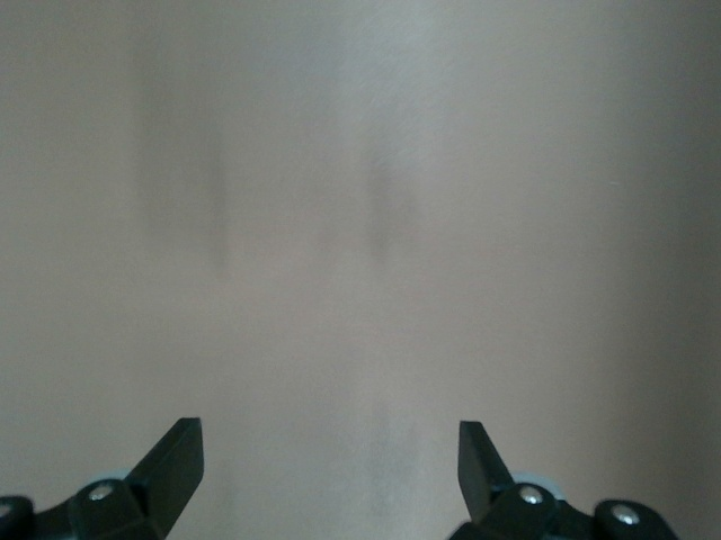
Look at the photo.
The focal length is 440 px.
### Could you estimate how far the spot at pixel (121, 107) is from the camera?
Estimated at 0.245 metres.

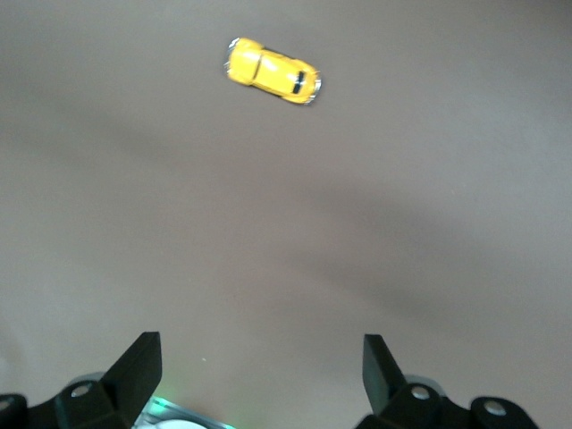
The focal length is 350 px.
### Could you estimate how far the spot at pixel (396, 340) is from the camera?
Estimated at 0.541 metres.

